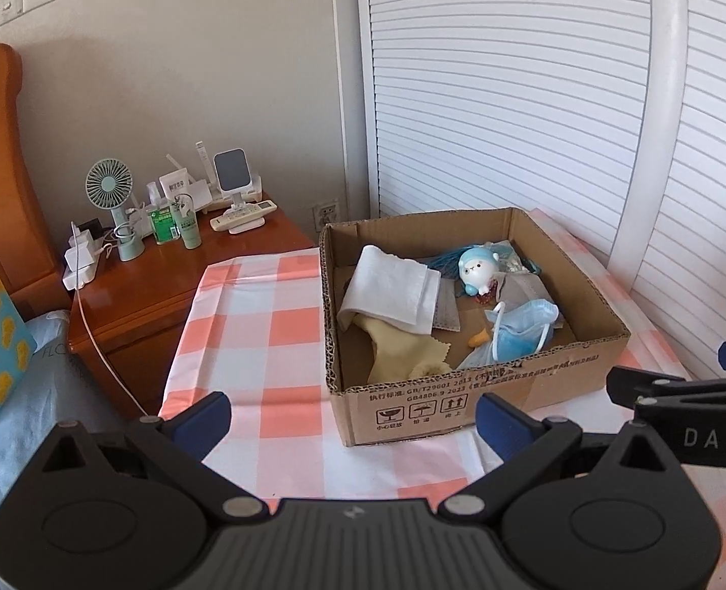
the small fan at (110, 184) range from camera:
590 millimeters.
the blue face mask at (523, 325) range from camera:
279 millimeters.
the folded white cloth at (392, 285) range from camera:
371 millimeters.
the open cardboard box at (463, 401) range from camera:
267 millimeters.
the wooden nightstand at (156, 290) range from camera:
573 millimeters.
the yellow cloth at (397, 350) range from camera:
314 millimeters.
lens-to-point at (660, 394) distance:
109 millimeters.
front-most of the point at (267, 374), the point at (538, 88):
The point at (267, 374).
